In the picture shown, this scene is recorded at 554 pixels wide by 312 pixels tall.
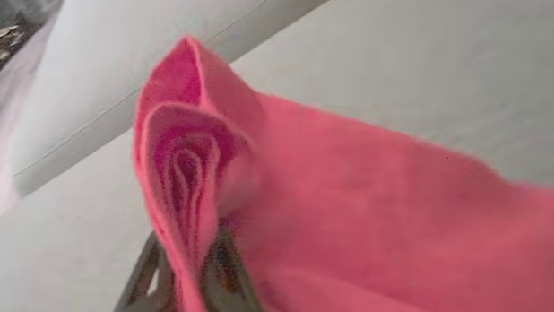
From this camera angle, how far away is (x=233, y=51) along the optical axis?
21.91 inches

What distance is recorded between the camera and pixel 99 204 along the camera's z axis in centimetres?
34.1

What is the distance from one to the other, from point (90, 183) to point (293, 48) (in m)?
0.208

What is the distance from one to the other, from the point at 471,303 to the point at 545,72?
5.51 inches

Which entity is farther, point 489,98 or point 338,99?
point 338,99

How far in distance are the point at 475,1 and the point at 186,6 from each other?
1.319 feet

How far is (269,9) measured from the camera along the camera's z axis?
55.7 centimetres

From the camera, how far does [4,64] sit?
112.94 inches

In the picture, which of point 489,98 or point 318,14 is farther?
point 318,14

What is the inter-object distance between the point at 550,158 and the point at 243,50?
1.348ft

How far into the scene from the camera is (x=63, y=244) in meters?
0.327

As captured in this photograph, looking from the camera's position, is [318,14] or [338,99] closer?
[338,99]

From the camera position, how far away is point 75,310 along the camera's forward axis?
26.1 cm

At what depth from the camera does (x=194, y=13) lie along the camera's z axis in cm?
58.1

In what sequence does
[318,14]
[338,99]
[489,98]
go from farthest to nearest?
[318,14]
[338,99]
[489,98]

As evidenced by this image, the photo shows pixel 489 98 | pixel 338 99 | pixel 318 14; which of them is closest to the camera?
pixel 489 98

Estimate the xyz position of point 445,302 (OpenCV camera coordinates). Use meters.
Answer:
(0.047, 0.042, 0.132)

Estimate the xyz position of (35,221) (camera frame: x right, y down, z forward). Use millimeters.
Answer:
(-229, 61, 386)

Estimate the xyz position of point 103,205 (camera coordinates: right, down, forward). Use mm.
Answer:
(-137, 39, 333)

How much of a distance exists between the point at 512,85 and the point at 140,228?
8.65 inches

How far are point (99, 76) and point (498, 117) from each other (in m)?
0.533

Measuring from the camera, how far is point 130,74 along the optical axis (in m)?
0.581

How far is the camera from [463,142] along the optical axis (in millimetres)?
220
